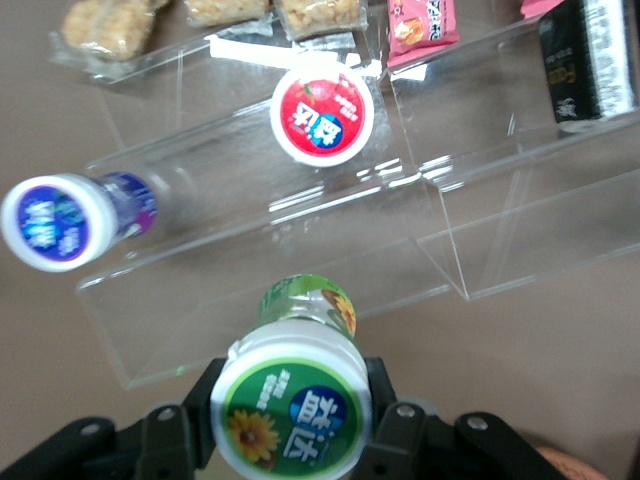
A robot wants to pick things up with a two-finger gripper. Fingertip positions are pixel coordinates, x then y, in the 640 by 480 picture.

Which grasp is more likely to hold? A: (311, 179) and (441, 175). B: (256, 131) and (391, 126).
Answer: B

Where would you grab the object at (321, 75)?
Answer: [[263, 140], [385, 98]]

